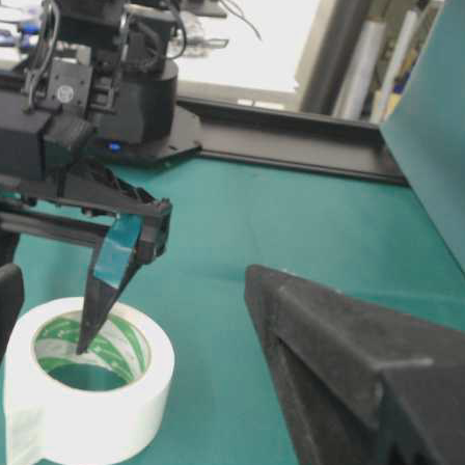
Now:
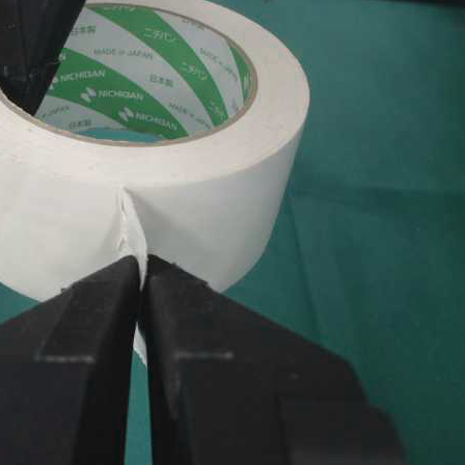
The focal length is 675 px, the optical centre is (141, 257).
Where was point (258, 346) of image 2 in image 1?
on the gripper
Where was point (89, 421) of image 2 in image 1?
on the gripper
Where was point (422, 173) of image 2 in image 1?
[361, 282]
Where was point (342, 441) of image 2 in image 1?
on the gripper
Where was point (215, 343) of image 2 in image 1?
on the gripper
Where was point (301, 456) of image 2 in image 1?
on the gripper
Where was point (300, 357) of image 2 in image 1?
on the gripper
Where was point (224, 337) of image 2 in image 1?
on the gripper
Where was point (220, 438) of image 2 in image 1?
on the gripper
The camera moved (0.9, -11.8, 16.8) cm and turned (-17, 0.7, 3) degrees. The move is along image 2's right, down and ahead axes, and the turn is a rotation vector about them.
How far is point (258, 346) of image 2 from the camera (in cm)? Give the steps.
Same point in image 1: it moves with the camera, so can't triangulate
Depth by eye ≈ 9.4 cm
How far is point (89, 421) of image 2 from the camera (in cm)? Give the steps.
Same point in image 1: it moves with the camera, so can't triangulate
Depth by eye ≈ 8.6 cm
